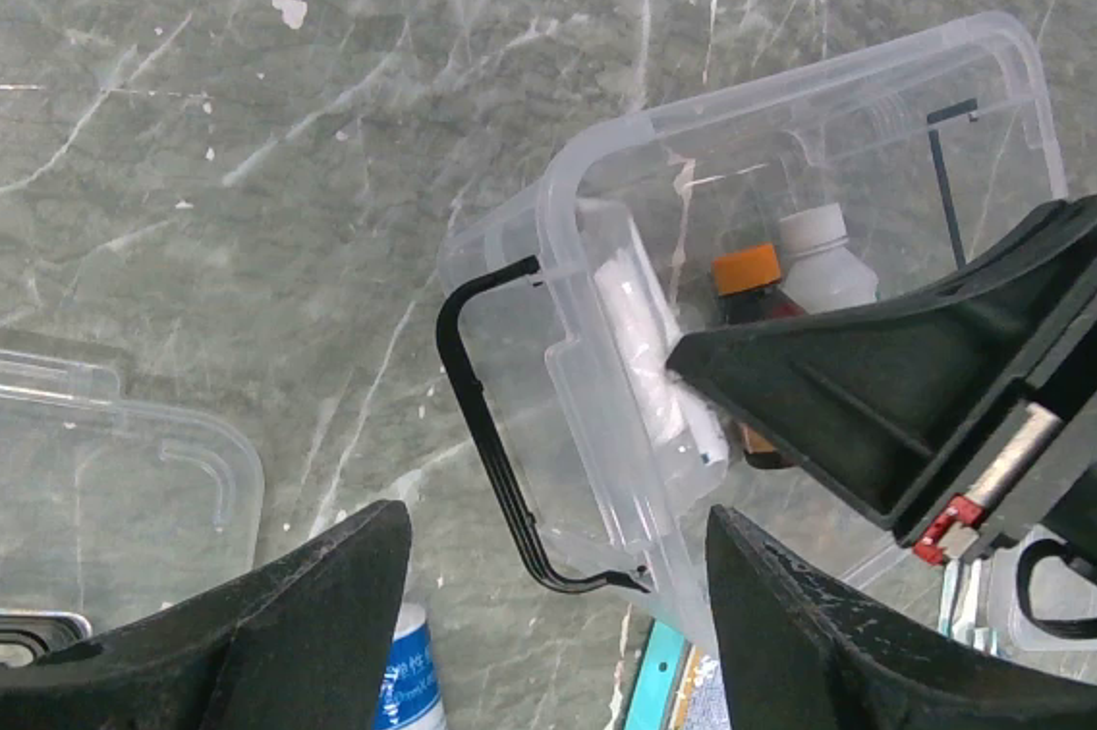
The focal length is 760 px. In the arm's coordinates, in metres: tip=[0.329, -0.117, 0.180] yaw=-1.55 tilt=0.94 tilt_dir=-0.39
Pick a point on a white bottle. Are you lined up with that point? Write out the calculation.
White bottle: pixel (825, 277)
Where the gripper would land, going straight down: (388, 461)
Offset right in the image ≈ 0.192 m
Offset up in the image ≈ 0.081 m
Image right, in the arm's axes = (cos(yaw), sin(yaw)) = (cos(-1.55), sin(-1.55)) = (0.021, -1.000)
Image up, in the arm's axes = (-sin(yaw), cos(yaw)) = (1.000, 0.021)
Move = offset right × image right + offset up × image up = 0.192 × (0.021, -1.000) + 0.081 × (1.000, 0.021) = (0.085, -0.190) m
Goal = tip + move = (0.329, -0.117) + (0.085, -0.190) = (0.414, -0.307) m
Length of the move = √(0.085² + (-0.190)²) = 0.208 m
Lined up (within 0.02 m)? 0.208 ≥ 0.02, so no
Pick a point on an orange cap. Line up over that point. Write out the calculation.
Orange cap: pixel (744, 269)
Where the gripper would land, going straight down: (388, 461)
Offset right in the image ≈ 0.148 m
Offset up in the image ≈ 0.082 m
Image right, in the arm's axes = (cos(yaw), sin(yaw)) = (cos(-1.55), sin(-1.55)) = (0.021, -1.000)
Image up, in the arm's axes = (-sin(yaw), cos(yaw)) = (1.000, 0.021)
Move = offset right × image right + offset up × image up = 0.148 × (0.021, -1.000) + 0.082 × (1.000, 0.021) = (0.085, -0.146) m
Goal = tip + move = (0.329, -0.117) + (0.085, -0.146) = (0.414, -0.263) m
Length of the move = √(0.085² + (-0.146)²) = 0.169 m
Already lined up (within 0.02 m)? 0.169 ≥ 0.02, so no
